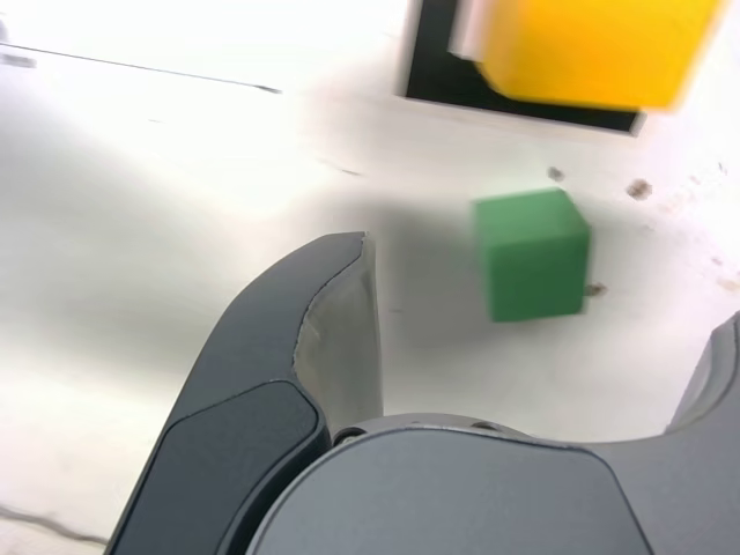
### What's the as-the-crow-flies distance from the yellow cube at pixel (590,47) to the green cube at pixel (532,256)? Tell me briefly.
About 9.4cm apart.

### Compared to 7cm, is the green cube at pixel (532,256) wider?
no

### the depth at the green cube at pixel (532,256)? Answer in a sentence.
It's roughly 17.7cm from the lens.

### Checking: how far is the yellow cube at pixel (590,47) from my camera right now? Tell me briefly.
Close to 9.3cm.

